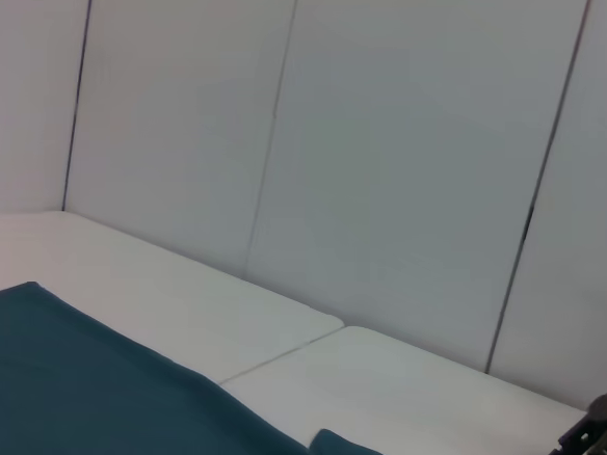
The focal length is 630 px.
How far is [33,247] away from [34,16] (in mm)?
378

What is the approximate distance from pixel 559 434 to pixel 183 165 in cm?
67.3

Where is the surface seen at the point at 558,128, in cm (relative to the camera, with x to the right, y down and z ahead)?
(30.5, -11.9, 76.5)

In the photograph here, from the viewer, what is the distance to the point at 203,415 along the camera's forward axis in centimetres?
54.7

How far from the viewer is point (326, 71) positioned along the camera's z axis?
35.70 inches

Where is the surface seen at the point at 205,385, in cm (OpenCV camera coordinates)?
(-9.1, 14.7, 58.4)

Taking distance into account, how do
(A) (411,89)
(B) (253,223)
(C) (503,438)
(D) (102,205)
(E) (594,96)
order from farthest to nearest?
(D) (102,205)
(B) (253,223)
(A) (411,89)
(E) (594,96)
(C) (503,438)

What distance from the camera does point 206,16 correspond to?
39.30 inches

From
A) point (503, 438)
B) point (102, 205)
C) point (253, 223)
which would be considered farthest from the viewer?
point (102, 205)

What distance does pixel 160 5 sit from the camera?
1.038m

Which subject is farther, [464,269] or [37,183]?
[37,183]

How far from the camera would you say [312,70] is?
919mm

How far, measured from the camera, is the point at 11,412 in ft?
1.629

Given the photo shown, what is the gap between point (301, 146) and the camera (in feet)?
3.062

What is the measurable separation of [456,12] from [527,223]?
0.282m

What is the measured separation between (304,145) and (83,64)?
0.457m

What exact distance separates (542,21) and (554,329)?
1.225 feet

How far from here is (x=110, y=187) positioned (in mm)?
1113

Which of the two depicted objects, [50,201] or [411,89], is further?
[50,201]

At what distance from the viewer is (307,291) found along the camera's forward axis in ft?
3.098

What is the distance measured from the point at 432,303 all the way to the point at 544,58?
1.104 feet

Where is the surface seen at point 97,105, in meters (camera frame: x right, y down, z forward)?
(-0.359, -0.213, 1.112)
